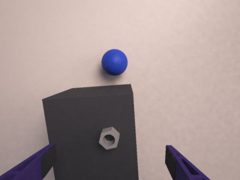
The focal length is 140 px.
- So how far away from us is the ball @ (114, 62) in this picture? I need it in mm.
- Approximately 196 mm.
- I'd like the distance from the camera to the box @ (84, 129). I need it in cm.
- It's 15.9 cm away.
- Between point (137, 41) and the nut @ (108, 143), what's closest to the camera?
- Looks like the nut @ (108, 143).
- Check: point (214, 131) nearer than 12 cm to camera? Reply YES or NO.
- NO
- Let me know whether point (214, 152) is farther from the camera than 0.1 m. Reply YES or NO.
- YES
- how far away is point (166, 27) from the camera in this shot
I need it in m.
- Roughly 0.223 m from the viewpoint.
